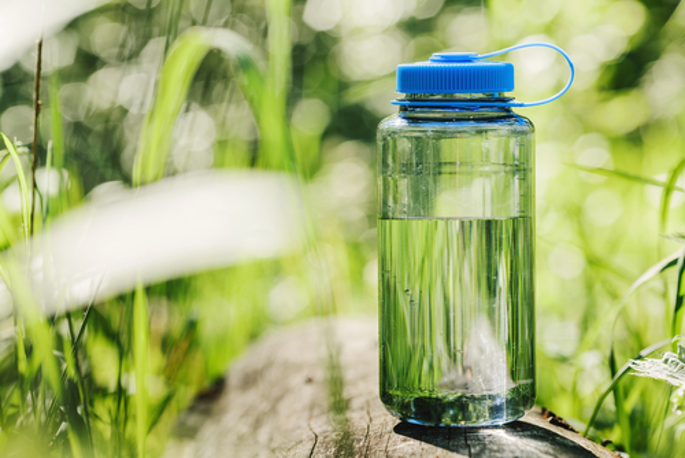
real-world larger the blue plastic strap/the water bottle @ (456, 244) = water bottle
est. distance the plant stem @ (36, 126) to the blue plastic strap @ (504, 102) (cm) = 27.1
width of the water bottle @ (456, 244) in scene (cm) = 9.1
